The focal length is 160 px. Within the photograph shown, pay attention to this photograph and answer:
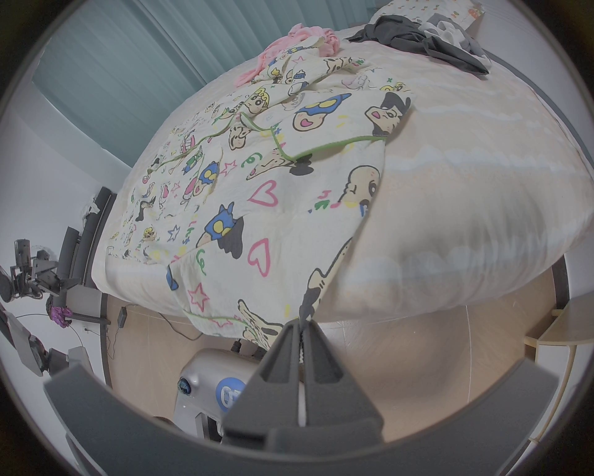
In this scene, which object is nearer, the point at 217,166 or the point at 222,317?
the point at 222,317

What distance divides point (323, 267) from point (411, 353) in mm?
526

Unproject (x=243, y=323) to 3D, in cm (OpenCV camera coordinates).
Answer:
(-4.5, 7.1, 12.0)

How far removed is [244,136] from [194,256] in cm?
13.8

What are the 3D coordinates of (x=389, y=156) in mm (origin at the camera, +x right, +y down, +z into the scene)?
(70, -61, 102)

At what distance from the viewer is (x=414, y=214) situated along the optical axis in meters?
0.083

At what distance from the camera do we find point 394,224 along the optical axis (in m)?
0.086

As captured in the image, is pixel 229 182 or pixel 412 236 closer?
pixel 412 236

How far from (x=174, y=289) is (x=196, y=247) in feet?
0.155

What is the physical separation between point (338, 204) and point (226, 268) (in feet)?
0.290

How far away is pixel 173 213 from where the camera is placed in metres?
0.174

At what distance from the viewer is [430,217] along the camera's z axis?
0.079 m

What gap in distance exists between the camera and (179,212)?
16.7 cm

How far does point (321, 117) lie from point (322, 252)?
11.0 centimetres

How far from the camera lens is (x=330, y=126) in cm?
10.8

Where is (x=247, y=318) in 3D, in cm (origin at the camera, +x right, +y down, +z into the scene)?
(-3.4, 5.6, 10.2)

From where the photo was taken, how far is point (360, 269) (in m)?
0.090

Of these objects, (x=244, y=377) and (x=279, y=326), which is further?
(x=244, y=377)

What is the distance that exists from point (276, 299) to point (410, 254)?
82 mm

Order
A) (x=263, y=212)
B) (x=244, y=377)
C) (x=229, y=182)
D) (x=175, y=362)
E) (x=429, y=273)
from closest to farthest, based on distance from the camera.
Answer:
(x=429, y=273) → (x=263, y=212) → (x=229, y=182) → (x=244, y=377) → (x=175, y=362)

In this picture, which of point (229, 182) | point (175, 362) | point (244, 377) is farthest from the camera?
point (175, 362)

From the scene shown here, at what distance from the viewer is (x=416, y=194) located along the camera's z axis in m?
0.086

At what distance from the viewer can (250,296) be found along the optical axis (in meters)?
0.098
